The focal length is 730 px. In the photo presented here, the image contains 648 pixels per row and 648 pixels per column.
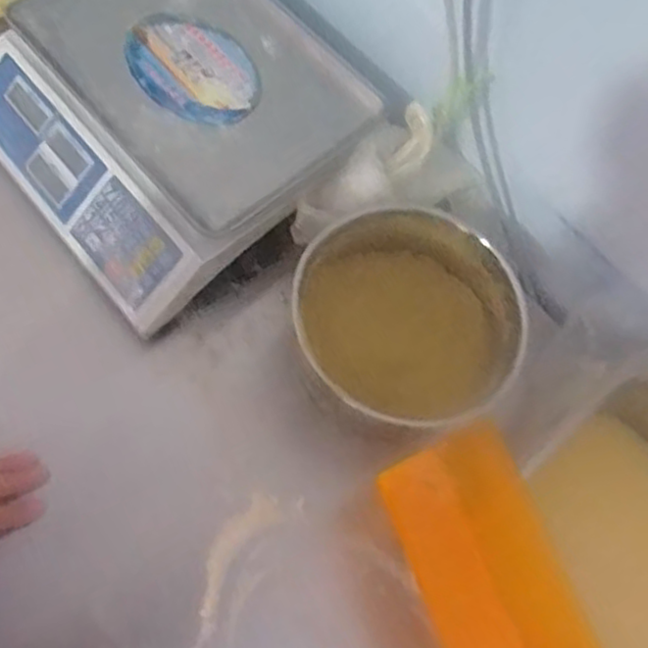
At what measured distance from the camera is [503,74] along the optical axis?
667mm

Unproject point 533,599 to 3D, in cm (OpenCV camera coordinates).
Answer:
(14.4, 19.1, 56.5)

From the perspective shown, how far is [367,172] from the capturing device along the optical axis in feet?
2.216

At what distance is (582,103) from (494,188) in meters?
0.119

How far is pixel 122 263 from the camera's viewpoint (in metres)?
0.656

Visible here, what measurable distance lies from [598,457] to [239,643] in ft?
1.181

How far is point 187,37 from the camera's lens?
2.307 feet

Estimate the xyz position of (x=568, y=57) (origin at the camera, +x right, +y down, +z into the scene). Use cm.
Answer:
(20.7, -23.2, 63.6)

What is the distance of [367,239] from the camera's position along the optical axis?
0.726 metres

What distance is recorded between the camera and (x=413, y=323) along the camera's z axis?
730 millimetres

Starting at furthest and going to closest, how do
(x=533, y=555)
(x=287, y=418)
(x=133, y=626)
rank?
(x=287, y=418) → (x=133, y=626) → (x=533, y=555)

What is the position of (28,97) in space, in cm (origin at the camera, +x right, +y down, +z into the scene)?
(-30.1, -23.1, 69.3)

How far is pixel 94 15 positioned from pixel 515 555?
0.613 metres

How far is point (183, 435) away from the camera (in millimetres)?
691

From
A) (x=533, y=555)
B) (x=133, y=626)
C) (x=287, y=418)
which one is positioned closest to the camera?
(x=533, y=555)

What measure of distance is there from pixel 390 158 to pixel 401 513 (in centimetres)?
31.6

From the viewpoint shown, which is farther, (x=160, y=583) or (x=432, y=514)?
(x=160, y=583)

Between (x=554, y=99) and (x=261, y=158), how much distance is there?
26.8cm

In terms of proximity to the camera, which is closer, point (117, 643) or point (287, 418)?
point (117, 643)

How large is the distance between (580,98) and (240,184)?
309 mm

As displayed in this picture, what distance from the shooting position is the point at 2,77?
705 millimetres

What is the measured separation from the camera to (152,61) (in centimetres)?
68.6

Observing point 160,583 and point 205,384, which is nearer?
point 160,583
